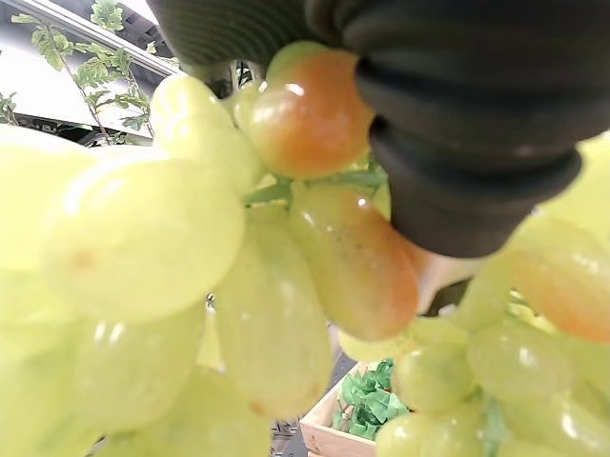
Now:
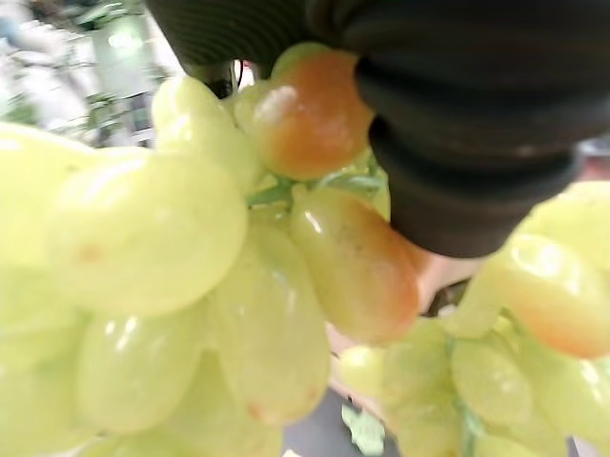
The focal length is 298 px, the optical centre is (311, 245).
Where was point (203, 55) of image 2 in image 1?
on the gripper
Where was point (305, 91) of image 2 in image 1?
moved
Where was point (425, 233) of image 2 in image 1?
on the gripper
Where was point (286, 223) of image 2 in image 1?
moved
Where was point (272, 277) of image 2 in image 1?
moved
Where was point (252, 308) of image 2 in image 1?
moved
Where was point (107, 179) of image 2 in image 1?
moved
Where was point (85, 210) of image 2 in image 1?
moved
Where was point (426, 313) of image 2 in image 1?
on the gripper
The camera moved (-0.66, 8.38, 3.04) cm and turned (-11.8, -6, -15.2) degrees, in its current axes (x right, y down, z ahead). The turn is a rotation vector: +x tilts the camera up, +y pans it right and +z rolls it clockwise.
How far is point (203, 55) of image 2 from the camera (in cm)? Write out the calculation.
In image 1: it moves with the camera, so can't triangulate
Depth ≈ 8.7 cm
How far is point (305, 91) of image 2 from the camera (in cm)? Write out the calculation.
In image 1: it moved, so can't triangulate
Depth ≈ 7.6 cm
